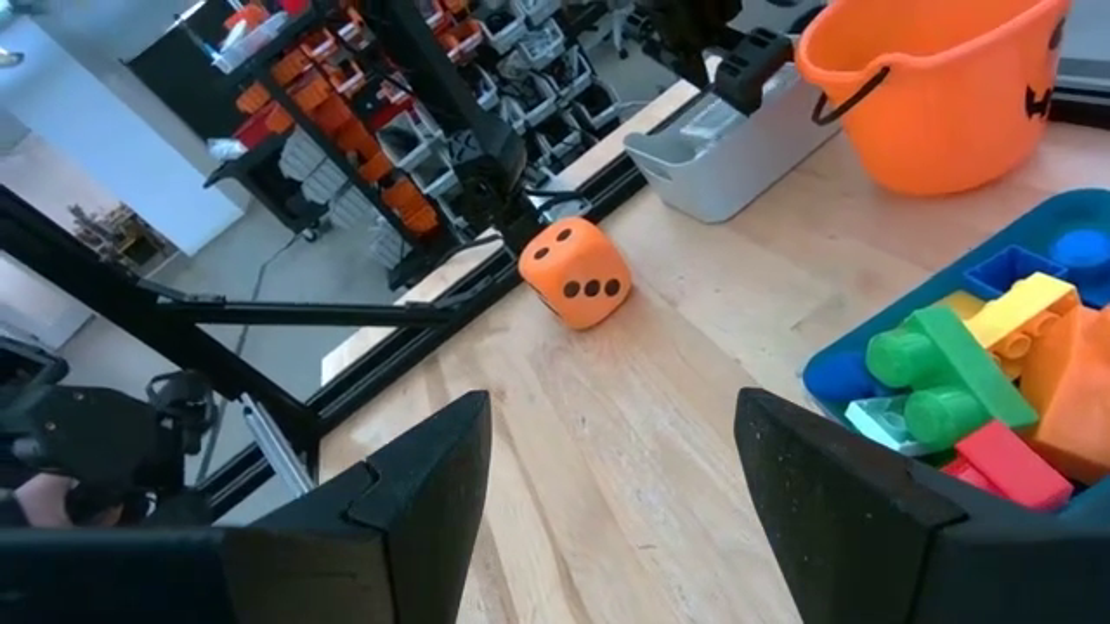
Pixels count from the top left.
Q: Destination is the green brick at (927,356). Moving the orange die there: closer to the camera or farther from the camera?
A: closer
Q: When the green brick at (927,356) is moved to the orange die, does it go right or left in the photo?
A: left
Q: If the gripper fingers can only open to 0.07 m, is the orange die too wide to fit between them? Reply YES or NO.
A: YES
